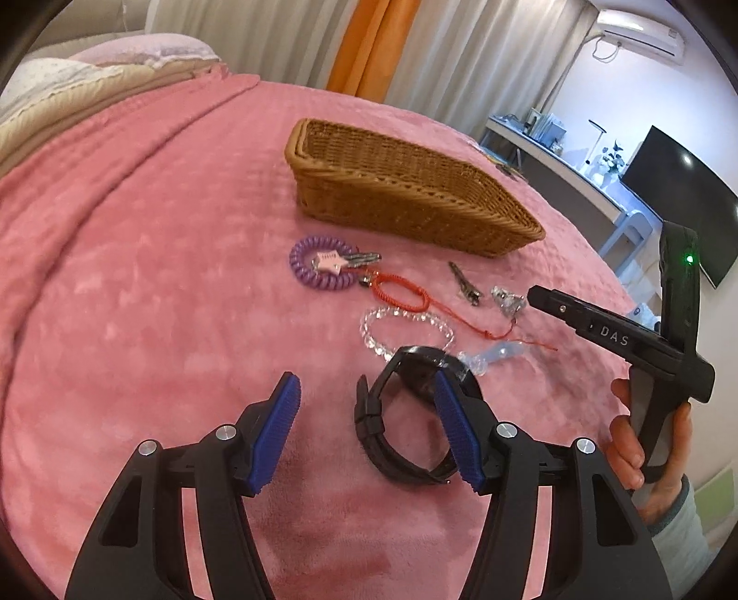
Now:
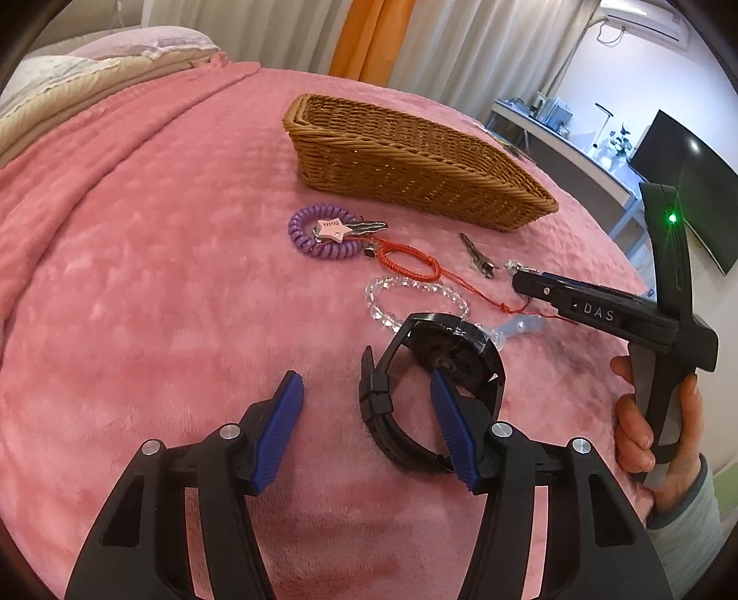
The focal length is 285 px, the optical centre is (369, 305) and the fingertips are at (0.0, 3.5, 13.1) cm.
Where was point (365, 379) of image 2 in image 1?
[360, 404]
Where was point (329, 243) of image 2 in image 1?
[327, 275]
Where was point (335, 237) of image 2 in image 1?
[332, 269]
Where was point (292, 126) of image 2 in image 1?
[293, 159]
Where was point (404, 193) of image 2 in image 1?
[398, 222]
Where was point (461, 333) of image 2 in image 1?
[445, 364]
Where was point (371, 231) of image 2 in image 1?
[365, 263]
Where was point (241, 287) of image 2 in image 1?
[246, 314]
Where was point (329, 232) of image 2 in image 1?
[327, 264]
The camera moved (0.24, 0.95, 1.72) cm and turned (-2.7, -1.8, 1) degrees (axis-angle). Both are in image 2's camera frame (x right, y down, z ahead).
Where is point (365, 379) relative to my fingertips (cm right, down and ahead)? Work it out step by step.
Same point in image 1: (360, 404)
Lens distortion: small
Corrected for the turn = (360, 404) rotated by (2.7, 1.8, -1) degrees = (371, 389)
Parallax in y = 389 - 379 = 10 px
Pixels from centre = 389 - 305 = 84 px
Depth = (focal length * move down - pixels from centre * move ahead) / parallax = (285 * 0.95 - 84 * 1.72) / 10 = (270.75 - 144.48) / 10 = 126.27 / 10 = 12.6 cm
Right of the camera = (x - centre x) * depth / focal length = (365 - 369) * 12.6 / 285 = -0.2 cm
Down from the camera = (y - centre y) * depth / focal length = (379 - 305) * 12.6 / 285 = 3.3 cm
From the fingertips = (right, down, depth) - fingertips = (-0.2, 3.3, 12.6) - (0.0, 3.5, 13.1) = (-0.2, -0.2, -0.5) cm
Between the fingers? yes
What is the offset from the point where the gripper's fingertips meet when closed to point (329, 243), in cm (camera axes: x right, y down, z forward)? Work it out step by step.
Same point in image 1: (327, 275)
Lens distortion: too large to triangulate
Estimated depth: about 17.6 cm
Right of the camera: about -2.5 cm
Down from the camera: about -4.0 cm
From the fingertips = (right, down, depth) - fingertips = (-2.5, -4.0, 17.6) - (0.0, 3.5, 13.1) = (-2.5, -7.5, 4.5) cm
Between the fingers? no
